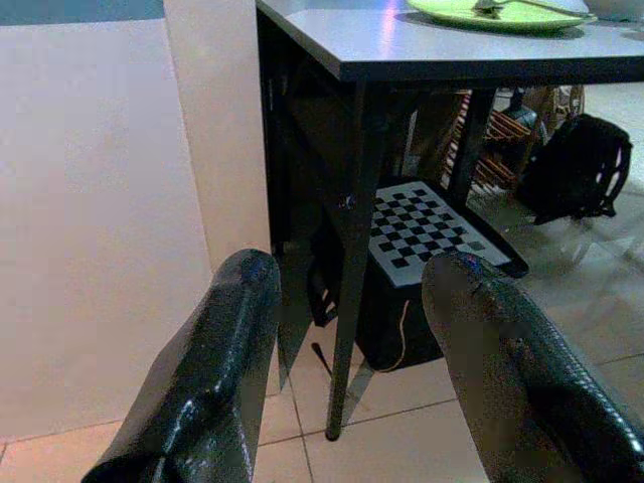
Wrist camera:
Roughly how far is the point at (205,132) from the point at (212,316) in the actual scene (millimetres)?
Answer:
477 mm.
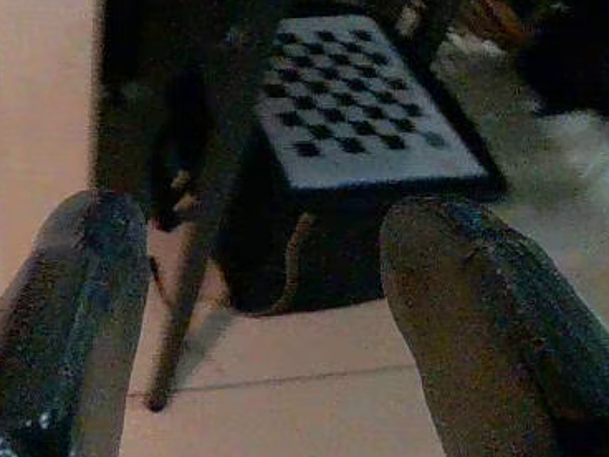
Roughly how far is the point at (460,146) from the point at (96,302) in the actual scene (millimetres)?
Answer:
945 mm.
